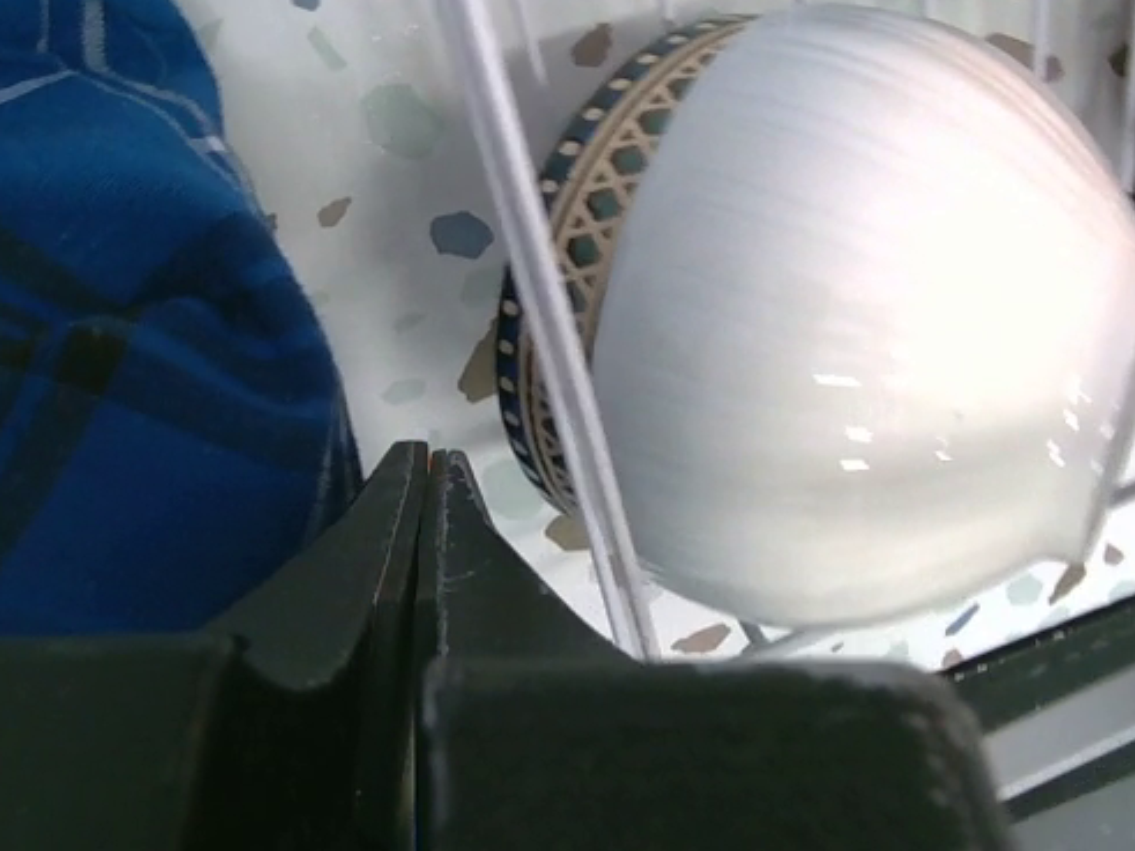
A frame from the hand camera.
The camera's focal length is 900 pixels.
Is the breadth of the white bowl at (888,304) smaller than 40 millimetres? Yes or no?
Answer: no
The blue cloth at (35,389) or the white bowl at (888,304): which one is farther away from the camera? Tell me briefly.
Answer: That's the white bowl.
